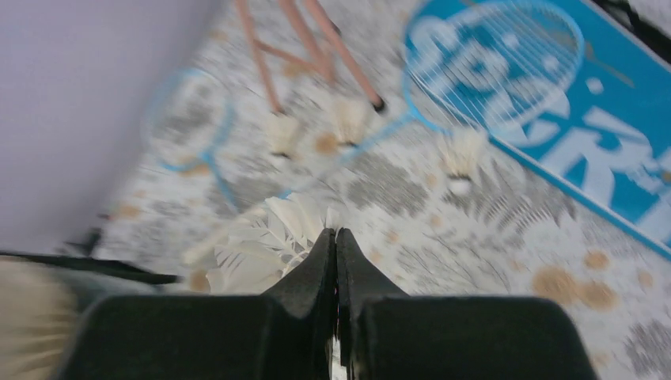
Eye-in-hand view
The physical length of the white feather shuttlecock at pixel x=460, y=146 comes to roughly 69 millimeters.
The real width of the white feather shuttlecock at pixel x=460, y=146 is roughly 48 millimeters.
